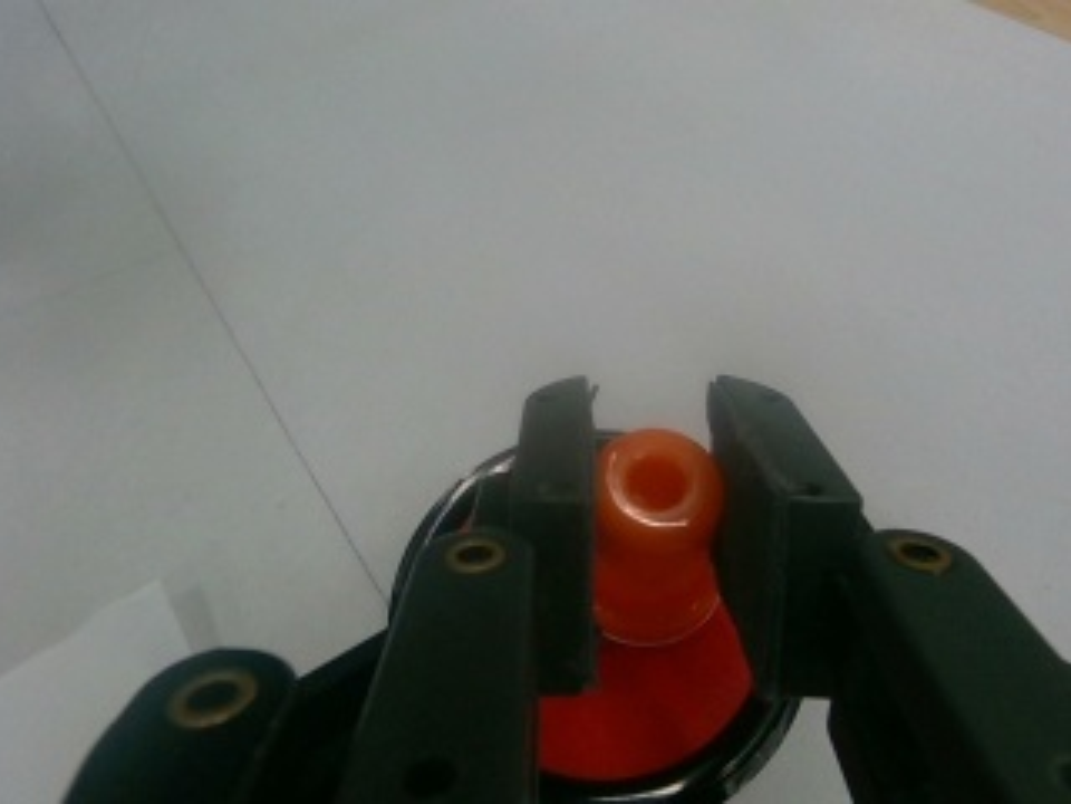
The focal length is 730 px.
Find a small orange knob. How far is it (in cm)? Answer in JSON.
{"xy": [661, 480], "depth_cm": 9.3}
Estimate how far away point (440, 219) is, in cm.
20.2
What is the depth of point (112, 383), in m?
0.165
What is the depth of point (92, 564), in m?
0.138
